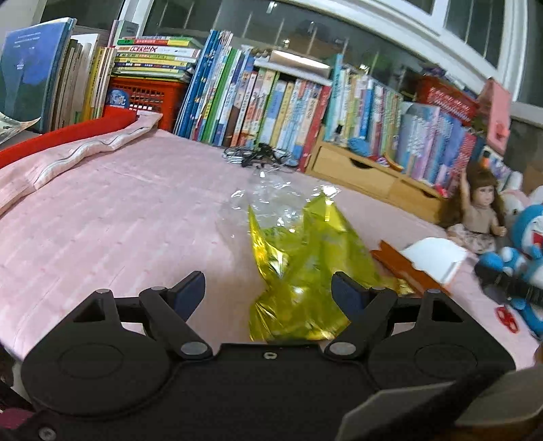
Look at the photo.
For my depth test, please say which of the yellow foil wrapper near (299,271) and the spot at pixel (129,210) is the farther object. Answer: the spot at pixel (129,210)
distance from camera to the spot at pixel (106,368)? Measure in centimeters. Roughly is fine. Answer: about 4 cm
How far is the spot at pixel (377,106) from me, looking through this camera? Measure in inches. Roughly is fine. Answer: about 25 in
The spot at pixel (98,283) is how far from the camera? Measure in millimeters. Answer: about 172 mm
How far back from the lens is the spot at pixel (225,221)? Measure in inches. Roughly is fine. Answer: about 13 in
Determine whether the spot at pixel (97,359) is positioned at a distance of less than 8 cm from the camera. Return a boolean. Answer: true
